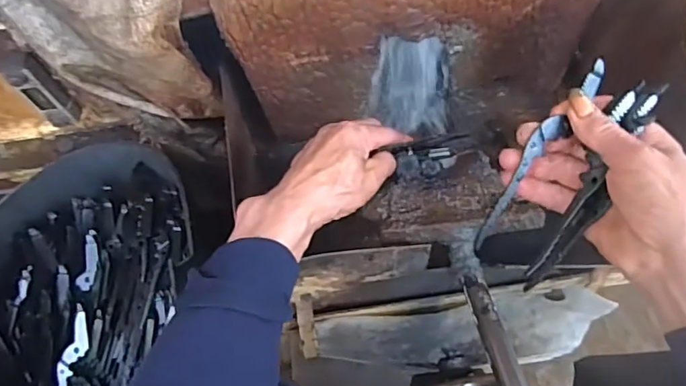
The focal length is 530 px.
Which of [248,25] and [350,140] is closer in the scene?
[350,140]

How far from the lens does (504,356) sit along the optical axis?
378 mm

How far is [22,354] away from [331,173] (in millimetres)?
433

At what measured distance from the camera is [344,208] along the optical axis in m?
0.420

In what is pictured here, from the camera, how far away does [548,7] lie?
0.584 meters

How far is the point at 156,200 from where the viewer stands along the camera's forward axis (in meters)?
0.634

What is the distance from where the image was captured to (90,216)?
0.634m

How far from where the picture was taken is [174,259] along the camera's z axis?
60.1 centimetres

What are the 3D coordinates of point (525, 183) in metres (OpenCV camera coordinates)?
(0.135, -0.007, 0.387)

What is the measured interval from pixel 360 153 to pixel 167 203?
11.83 inches

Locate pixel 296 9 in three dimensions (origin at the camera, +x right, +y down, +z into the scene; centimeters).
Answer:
(-4.3, -17.0, 49.6)

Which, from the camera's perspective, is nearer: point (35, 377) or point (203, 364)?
point (203, 364)

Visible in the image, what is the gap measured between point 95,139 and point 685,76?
0.666 m

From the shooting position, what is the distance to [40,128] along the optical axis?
68.7 cm

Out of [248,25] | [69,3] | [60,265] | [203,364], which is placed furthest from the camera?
[60,265]

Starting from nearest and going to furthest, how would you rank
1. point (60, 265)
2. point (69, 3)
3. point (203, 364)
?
point (203, 364)
point (69, 3)
point (60, 265)

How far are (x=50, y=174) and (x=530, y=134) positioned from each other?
55.1 cm

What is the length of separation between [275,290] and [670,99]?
0.383 meters

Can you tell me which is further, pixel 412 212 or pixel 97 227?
pixel 97 227

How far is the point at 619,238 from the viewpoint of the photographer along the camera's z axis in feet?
1.097

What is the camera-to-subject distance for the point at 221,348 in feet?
1.068

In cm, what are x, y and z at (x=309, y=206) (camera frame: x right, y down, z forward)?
(-2.5, 1.0, 40.0)

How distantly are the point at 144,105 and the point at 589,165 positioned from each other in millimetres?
455
